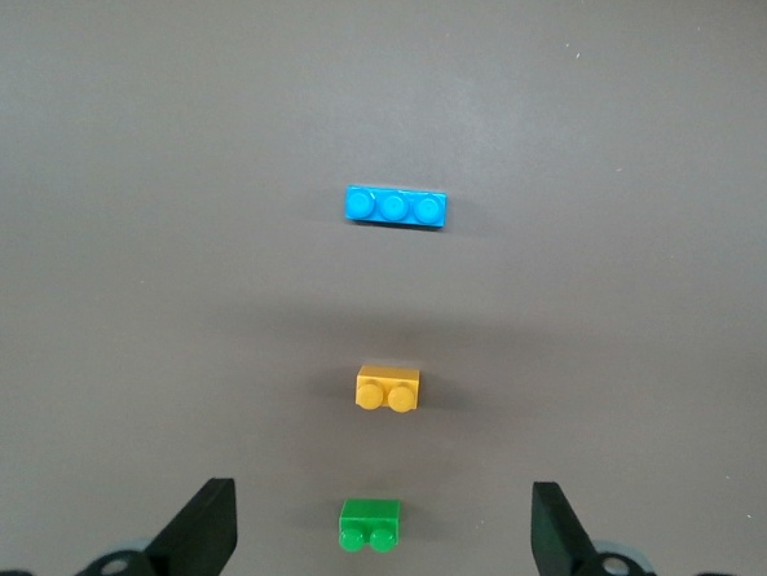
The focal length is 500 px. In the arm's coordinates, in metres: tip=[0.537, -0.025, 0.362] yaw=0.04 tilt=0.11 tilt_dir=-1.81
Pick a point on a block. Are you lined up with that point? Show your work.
Block: at (371, 205)
Going straight down, the gripper lands at: (418, 292)
Offset right in the picture ~ -0.040 m
Offset up in the picture ~ 0.091 m
Picture right, in the arm's axes = (cos(yaw), sin(yaw)) = (cos(0.04), sin(0.04)) = (0.999, 0.040)
Picture up, in the arm's axes = (-sin(yaw), cos(yaw)) = (-0.040, 0.999)
Move = offset right * picture right + offset up * picture up = -0.040 * (0.999, 0.040) + 0.091 * (-0.040, 0.999) = (-0.044, 0.089) m
New position = tip + move = (0.537, -0.025) + (-0.044, 0.089) = (0.493, 0.064) m
Distance to move = sqrt((-0.044)**2 + 0.089**2) = 0.099 m
Lined up (within 0.02 m)? 0.099 >= 0.02, so no
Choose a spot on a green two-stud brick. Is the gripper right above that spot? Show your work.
Green two-stud brick: at (369, 522)
Going straight down, the gripper lands at: (418, 292)
Offset right in the picture ~ -0.058 m
Offset up in the picture ~ -0.245 m
Picture right, in the arm's axes = (cos(yaw), sin(yaw)) = (cos(0.04), sin(0.04)) = (0.999, 0.040)
Picture up, in the arm's axes = (-sin(yaw), cos(yaw)) = (-0.040, 0.999)
Move = offset right * picture right + offset up * picture up = -0.058 * (0.999, 0.040) + (-0.245) * (-0.040, 0.999) = (-0.048, -0.247) m
New position = tip + move = (0.537, -0.025) + (-0.048, -0.247) = (0.489, -0.272) m
Distance to move = sqrt((-0.048)**2 + (-0.247)**2) = 0.252 m
Lined up (within 0.02 m)? 0.252 >= 0.02, so no
